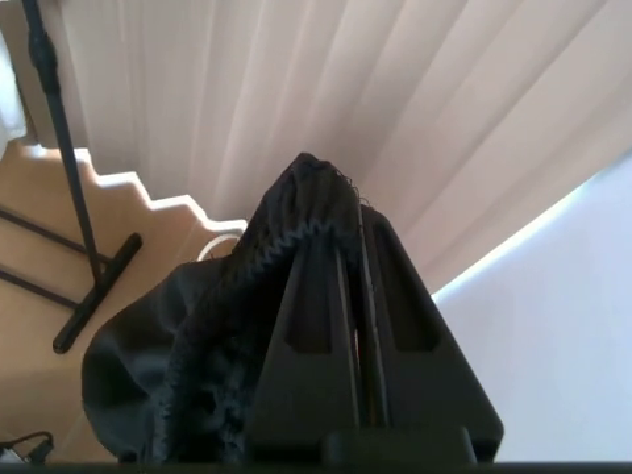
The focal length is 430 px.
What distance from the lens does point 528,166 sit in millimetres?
946

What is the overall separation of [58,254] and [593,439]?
136.3 centimetres

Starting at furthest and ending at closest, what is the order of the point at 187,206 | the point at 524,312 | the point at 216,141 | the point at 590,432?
1. the point at 187,206
2. the point at 216,141
3. the point at 524,312
4. the point at 590,432

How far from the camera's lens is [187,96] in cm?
110.8

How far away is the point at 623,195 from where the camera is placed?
2.678ft

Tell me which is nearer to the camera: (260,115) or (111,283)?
(260,115)

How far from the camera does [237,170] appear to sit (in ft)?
4.045

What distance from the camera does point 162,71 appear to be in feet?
3.420

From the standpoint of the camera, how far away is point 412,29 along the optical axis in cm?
78.4

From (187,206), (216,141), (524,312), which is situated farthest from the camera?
(187,206)

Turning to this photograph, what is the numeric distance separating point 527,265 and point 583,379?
0.346 meters

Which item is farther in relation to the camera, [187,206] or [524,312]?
[187,206]

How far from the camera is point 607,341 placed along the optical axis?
703 mm

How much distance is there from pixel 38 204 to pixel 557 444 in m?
1.482

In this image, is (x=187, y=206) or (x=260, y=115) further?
(x=187, y=206)

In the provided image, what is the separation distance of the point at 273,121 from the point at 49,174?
838mm

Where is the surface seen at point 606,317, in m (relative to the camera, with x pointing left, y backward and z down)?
(-0.493, -0.728, 0.138)

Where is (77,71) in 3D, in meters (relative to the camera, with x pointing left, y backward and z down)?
(0.615, -1.089, -0.426)

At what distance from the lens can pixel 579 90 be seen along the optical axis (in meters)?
0.788

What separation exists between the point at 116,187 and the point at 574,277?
1.350 meters

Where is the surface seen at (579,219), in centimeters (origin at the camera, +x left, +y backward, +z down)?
(-55.5, -90.1, -3.8)

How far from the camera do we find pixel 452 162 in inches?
39.09

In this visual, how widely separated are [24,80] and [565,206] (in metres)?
1.428
